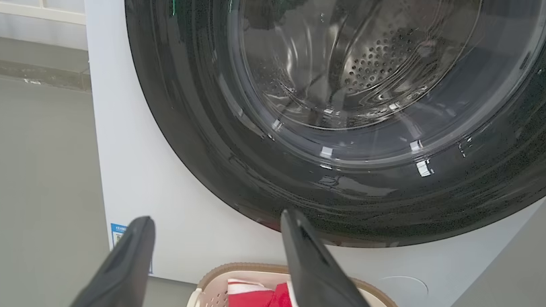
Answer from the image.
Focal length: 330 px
Can you tell how far point (59, 28) is from the camera?
1) 94.7 cm
2) 152.0 cm
3) 244.0 cm
4) 59.0 cm
1

What's the distance to point (412, 209) from the camera position?
1) 91.5 cm
2) 59.5 cm
3) 38.7 cm
4) 25.1 cm
3

Along the viewing direction, how far away is point (363, 165)?
1) 39.6 cm
2) 22.0 cm
1

